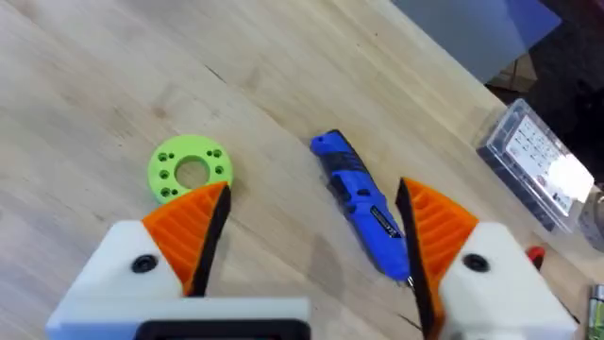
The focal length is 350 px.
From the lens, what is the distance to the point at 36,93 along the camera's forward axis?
362 millimetres

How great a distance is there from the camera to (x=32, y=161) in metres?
0.345

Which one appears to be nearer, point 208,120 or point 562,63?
point 208,120

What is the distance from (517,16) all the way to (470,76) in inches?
38.04

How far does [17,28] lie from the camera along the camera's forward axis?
372 millimetres

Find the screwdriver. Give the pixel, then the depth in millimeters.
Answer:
(363, 205), 419 millimeters

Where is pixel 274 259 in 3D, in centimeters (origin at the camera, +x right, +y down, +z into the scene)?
(-3.7, 11.0, 40.2)

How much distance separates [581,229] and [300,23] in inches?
22.61

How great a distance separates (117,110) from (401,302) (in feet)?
1.357

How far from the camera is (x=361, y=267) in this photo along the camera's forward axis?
43.8 centimetres

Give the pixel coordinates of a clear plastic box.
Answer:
(542, 161)

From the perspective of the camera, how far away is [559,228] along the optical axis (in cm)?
54.0

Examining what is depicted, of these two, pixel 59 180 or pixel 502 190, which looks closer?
pixel 59 180

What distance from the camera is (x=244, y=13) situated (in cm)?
47.6

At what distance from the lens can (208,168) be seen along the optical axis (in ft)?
1.282

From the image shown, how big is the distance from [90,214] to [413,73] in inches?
19.18

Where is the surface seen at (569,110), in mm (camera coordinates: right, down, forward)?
(1572, -324, 2055)

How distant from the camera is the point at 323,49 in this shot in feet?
1.662

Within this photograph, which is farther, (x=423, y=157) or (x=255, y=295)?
(x=423, y=157)
